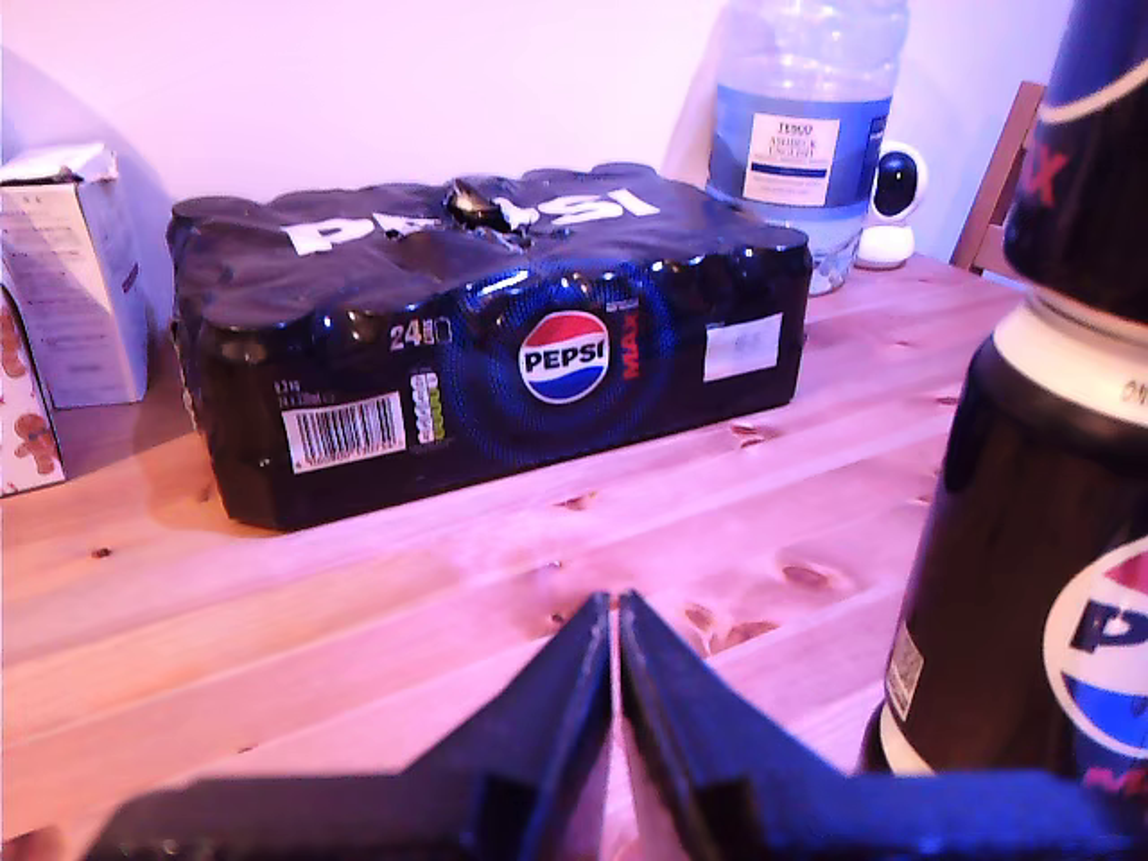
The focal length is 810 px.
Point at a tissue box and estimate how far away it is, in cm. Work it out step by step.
Pixel: (69, 250)
Endpoints: (52, 147), (95, 404)
Apparent span = sqrt((95 - 52)**2 + (404 - 147)**2) = 261 px
Physical span ~ 16.5 cm
Distance = focal length * physical span / apparent span = 810 * 16.5 / 261 = 51.2 cm
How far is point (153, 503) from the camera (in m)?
0.46
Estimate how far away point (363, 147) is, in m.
0.64
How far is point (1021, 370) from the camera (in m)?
0.16
